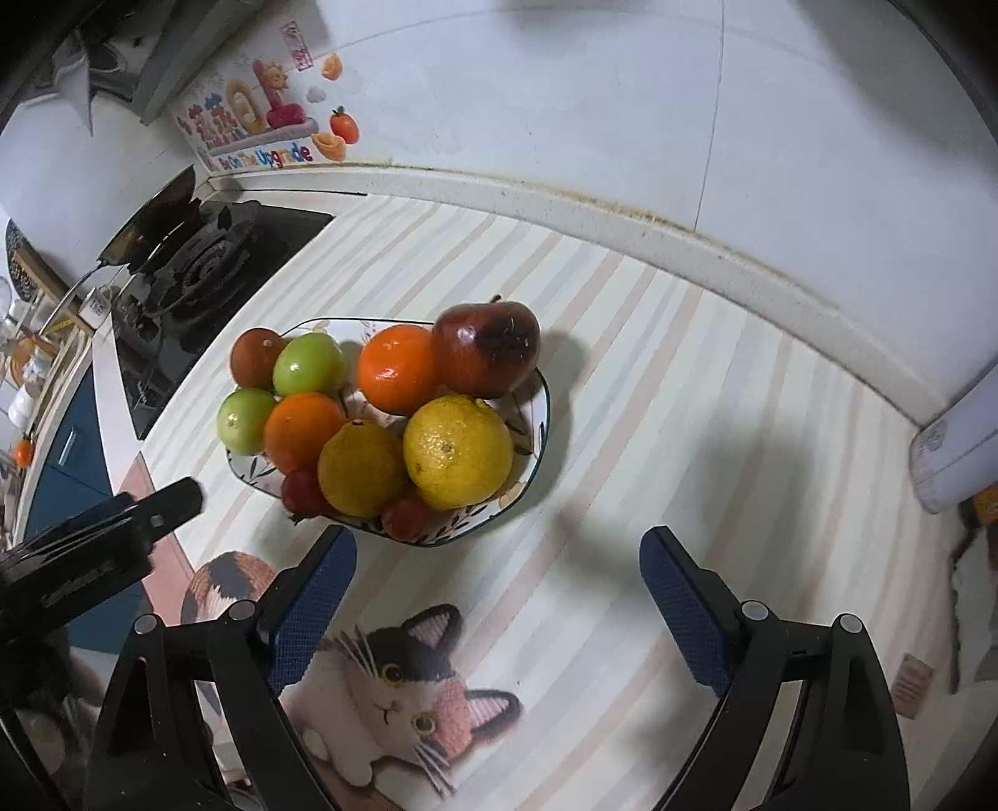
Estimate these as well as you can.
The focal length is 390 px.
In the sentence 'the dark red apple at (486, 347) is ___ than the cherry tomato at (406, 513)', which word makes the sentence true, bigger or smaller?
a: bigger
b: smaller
a

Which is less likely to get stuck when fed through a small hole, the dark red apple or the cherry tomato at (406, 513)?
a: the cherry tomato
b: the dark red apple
a

